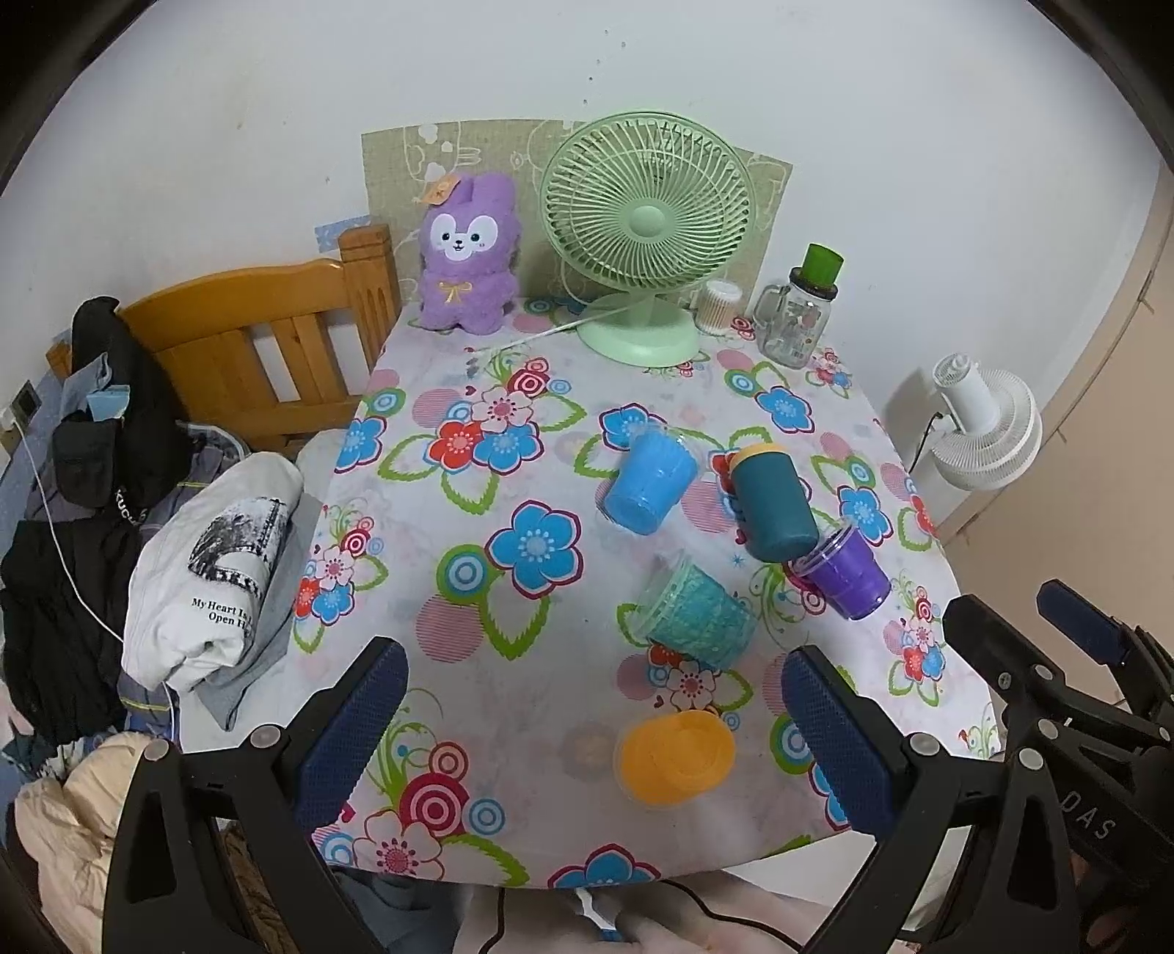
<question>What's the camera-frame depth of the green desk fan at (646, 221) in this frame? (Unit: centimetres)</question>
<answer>35.9 cm</answer>
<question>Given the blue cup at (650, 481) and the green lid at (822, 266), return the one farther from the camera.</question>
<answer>the green lid</answer>
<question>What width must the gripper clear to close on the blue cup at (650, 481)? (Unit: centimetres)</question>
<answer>6.1 cm</answer>
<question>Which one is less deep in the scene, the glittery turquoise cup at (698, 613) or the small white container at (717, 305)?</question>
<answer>the glittery turquoise cup</answer>
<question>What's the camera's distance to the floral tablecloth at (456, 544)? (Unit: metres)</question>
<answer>0.387 m</answer>
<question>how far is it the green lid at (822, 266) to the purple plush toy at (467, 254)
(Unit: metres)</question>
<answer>0.460 m</answer>
